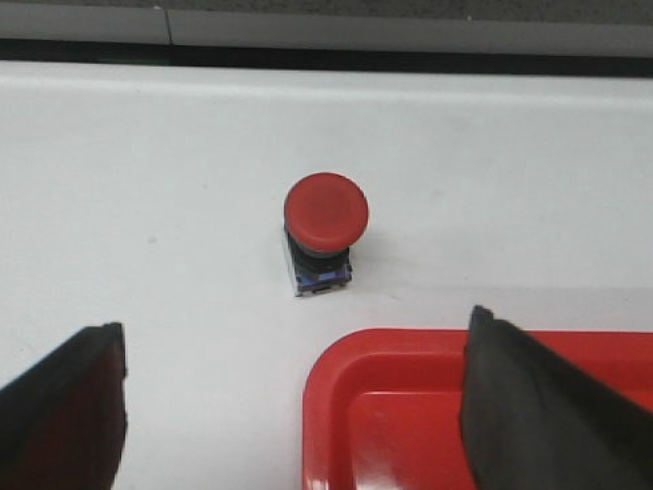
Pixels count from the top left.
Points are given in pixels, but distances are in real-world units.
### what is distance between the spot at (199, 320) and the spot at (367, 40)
19.4 centimeters

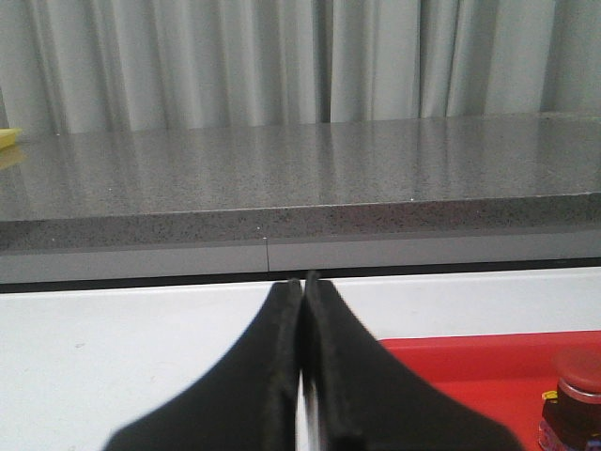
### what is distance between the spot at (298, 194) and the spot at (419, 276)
18.2 centimeters

